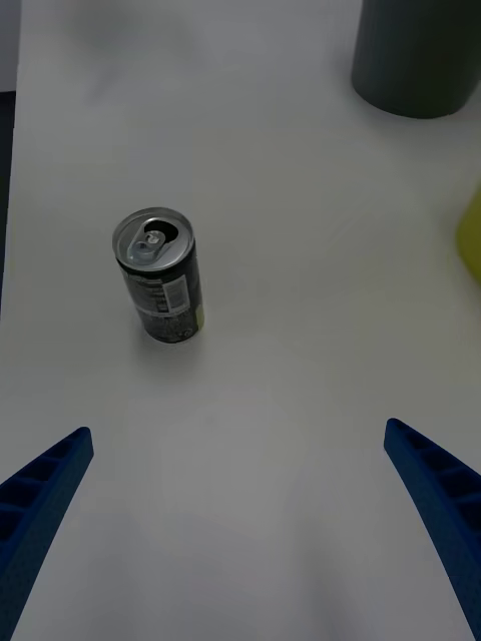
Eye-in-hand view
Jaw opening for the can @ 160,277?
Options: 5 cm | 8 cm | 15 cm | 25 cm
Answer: 5 cm
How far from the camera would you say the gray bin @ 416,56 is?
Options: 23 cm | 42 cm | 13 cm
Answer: 42 cm
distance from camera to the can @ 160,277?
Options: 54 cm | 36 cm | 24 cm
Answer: 24 cm
